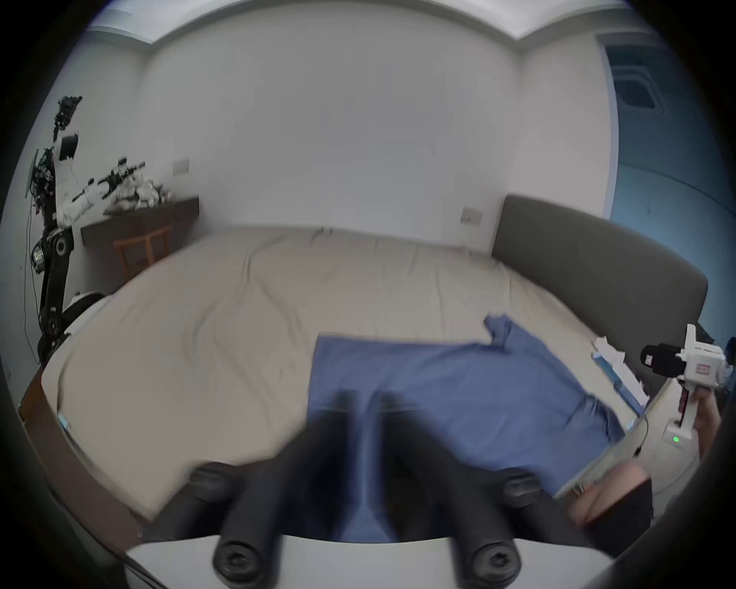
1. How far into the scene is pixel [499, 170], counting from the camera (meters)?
1.255 m
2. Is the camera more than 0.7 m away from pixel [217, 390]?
No
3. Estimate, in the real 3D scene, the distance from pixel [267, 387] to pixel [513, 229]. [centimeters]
163.1 cm
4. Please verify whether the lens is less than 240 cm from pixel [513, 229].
Yes
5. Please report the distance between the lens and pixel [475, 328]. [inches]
24.2 in
